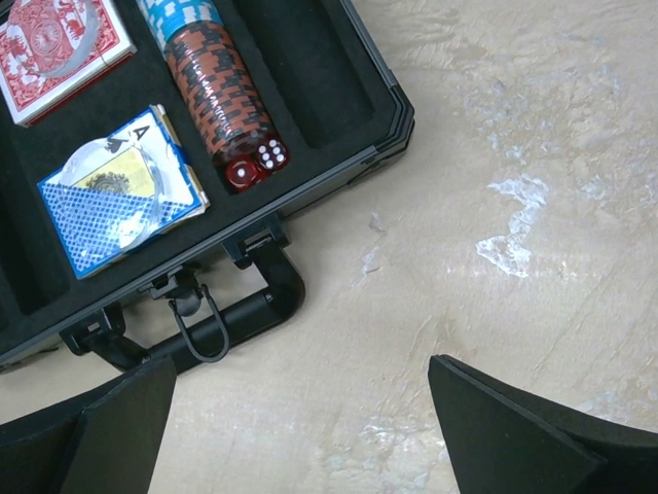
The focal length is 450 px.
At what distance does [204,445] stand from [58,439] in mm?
250

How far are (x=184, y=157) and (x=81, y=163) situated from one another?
0.064m

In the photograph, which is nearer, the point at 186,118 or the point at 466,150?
the point at 186,118

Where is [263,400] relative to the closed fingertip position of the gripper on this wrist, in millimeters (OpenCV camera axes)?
(-34, 64, 147)

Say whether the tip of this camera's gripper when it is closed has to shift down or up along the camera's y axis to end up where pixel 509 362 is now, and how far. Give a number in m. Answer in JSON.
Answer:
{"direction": "down", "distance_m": 0.031}

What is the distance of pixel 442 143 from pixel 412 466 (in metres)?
0.200

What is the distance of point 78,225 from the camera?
0.834 feet

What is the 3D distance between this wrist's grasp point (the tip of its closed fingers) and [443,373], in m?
0.045

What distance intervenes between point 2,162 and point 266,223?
0.663 feet

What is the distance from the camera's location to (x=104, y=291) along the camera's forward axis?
10.16 inches

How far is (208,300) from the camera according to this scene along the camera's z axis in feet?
0.913

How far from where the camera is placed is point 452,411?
0.409 feet

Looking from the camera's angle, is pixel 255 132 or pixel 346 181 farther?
pixel 346 181

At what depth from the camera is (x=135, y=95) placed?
258mm

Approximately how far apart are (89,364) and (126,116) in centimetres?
18.3

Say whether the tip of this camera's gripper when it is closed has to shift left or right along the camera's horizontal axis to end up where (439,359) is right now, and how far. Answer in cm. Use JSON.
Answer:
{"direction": "right", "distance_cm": 4.3}

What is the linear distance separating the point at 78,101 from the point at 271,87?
0.123 meters

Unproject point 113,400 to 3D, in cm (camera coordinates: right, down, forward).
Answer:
(-4.8, 3.4, 9.6)

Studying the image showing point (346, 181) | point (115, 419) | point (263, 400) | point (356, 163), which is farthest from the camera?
point (263, 400)

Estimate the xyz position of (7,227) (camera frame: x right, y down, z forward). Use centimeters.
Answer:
(-21.6, -1.3, 28.8)

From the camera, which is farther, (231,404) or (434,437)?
(231,404)

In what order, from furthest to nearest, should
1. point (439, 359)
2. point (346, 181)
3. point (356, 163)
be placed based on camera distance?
point (346, 181)
point (356, 163)
point (439, 359)

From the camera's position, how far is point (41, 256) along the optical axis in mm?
287

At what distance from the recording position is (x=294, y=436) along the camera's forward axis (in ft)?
0.945

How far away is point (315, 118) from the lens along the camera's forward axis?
0.263 m

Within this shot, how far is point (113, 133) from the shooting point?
25.3 cm

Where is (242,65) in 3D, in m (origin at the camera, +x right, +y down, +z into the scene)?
(-0.050, -0.103, 0.251)
